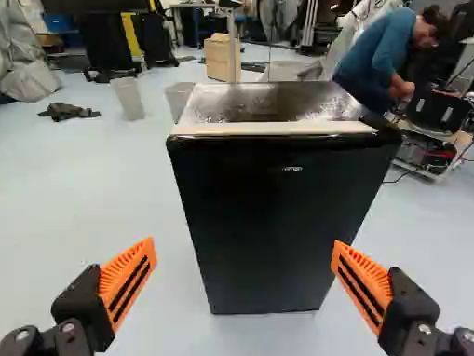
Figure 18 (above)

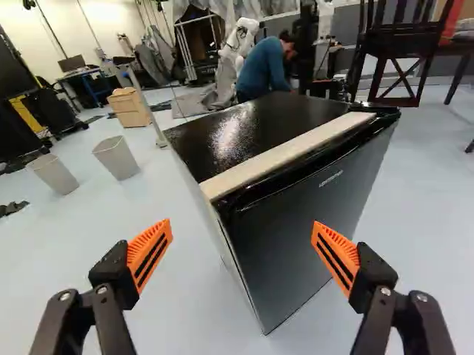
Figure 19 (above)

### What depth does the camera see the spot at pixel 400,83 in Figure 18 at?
1.46 meters from the camera.

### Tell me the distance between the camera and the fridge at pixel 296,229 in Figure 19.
Its depth is about 0.38 meters.

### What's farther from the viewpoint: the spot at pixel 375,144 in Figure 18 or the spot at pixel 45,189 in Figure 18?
I think the spot at pixel 45,189 in Figure 18.

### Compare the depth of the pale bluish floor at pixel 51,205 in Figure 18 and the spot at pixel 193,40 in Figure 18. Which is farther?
That's the spot at pixel 193,40 in Figure 18.

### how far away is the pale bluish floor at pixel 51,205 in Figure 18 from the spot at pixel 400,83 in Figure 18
About 2.41 meters.

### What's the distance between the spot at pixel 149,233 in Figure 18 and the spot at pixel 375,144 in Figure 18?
approx 1.17 meters

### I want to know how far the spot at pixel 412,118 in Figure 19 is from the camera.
Roughly 1.95 meters from the viewpoint.

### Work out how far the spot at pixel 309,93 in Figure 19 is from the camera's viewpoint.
Somewhere near 1.55 meters.

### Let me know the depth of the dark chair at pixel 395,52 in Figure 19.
The depth is 1.42 meters.

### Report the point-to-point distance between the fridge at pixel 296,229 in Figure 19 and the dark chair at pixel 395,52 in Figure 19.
Around 1.95 meters.

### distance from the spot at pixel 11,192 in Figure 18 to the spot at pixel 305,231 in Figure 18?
My estimate is 2.04 meters.

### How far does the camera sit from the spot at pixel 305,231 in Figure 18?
I'd estimate 0.57 meters.

